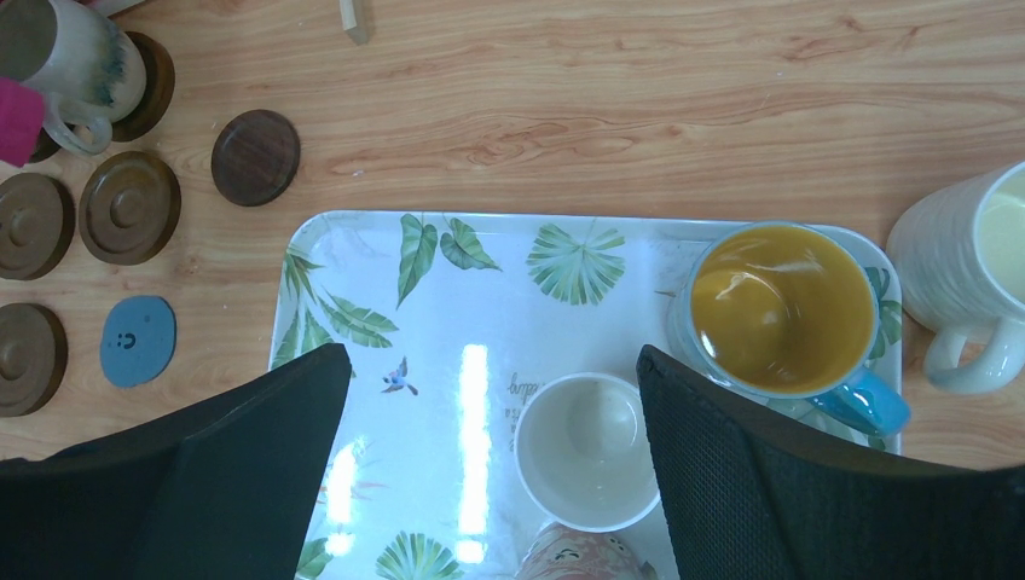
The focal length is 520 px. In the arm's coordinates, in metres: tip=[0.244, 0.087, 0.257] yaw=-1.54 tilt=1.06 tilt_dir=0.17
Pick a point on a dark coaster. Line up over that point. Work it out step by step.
Dark coaster: pixel (254, 163)
Where the gripper would land: (579, 368)
Error right in the picture: about -0.285 m
Error up in the picture: about 0.182 m
Picture right, in the arm's axes = (cos(yaw), sin(yaw)) = (cos(-1.54), sin(-1.54)) = (0.031, -1.000)
Picture up, in the arm's axes = (-sin(yaw), cos(yaw)) = (1.000, 0.031)
Move = error right * picture right + error up * picture up = -0.285 * (0.031, -1.000) + 0.182 * (1.000, 0.031) = (0.173, 0.291) m
New position = tip + move = (0.244, 0.087) + (0.173, 0.291) = (0.417, 0.378) m
Distance to move = sqrt(0.173^2 + 0.291^2) = 0.339 m
Lined up already (within 0.02 m)? 0.339 >= 0.02, so no
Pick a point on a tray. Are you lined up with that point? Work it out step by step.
Tray: pixel (464, 314)
Where the gripper would land: (579, 368)
Error right in the picture: about -0.087 m
Error up in the picture: about 0.042 m
Picture right, in the arm's axes = (cos(yaw), sin(yaw)) = (cos(-1.54), sin(-1.54)) = (0.031, -1.000)
Picture up, in the arm's axes = (-sin(yaw), cos(yaw)) = (1.000, 0.031)
Move = error right * picture right + error up * picture up = -0.087 * (0.031, -1.000) + 0.042 * (1.000, 0.031) = (0.039, 0.088) m
New position = tip + move = (0.244, 0.087) + (0.039, 0.088) = (0.283, 0.175) m
Distance to move = sqrt(0.039^2 + 0.088^2) = 0.096 m
Lined up (within 0.02 m)? 0.096 >= 0.02, so no
